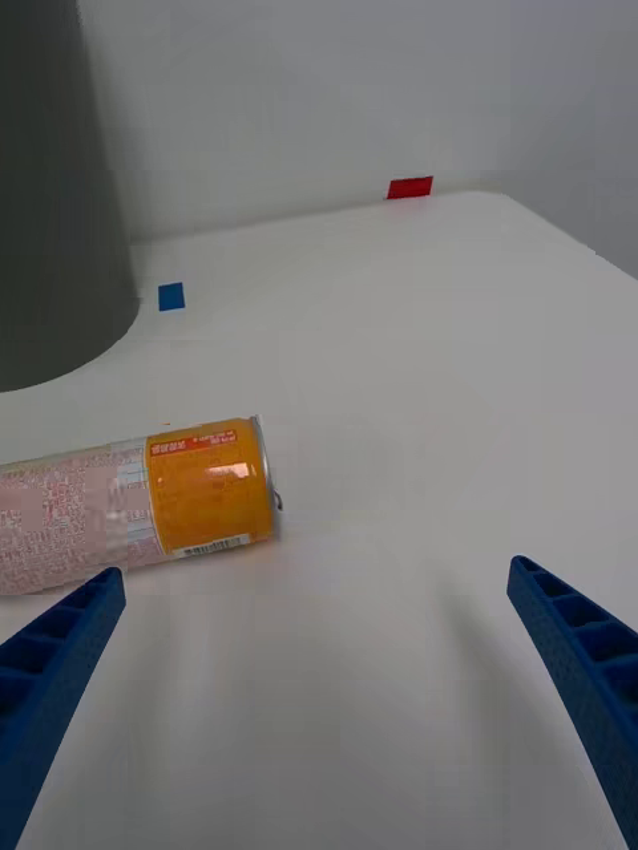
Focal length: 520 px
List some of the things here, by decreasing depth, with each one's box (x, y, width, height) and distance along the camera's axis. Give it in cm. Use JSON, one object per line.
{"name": "red tape piece", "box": [387, 175, 46, 24], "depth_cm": 50.8}
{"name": "blue tape piece", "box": [158, 283, 27, 29], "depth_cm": 39.1}
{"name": "dark gray cylinder", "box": [0, 0, 138, 392], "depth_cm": 30.2}
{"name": "orange soda can", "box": [0, 417, 280, 178], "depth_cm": 19.9}

